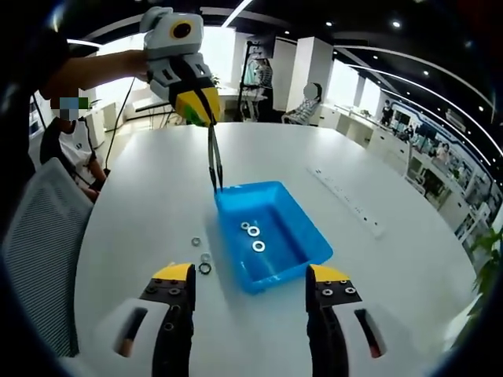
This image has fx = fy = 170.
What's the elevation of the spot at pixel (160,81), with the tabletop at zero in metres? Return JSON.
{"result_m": 0.217}
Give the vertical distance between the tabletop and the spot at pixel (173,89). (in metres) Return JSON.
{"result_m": 0.206}
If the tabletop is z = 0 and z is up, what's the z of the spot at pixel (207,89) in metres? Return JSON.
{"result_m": 0.203}
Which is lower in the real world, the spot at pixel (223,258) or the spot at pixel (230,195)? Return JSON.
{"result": "spot at pixel (223,258)"}
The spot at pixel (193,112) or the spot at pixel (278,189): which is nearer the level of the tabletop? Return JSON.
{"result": "spot at pixel (278,189)"}
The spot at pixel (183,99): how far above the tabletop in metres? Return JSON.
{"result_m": 0.195}
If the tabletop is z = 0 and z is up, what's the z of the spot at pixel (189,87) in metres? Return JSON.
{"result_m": 0.207}
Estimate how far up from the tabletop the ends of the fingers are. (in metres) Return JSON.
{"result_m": 0.091}
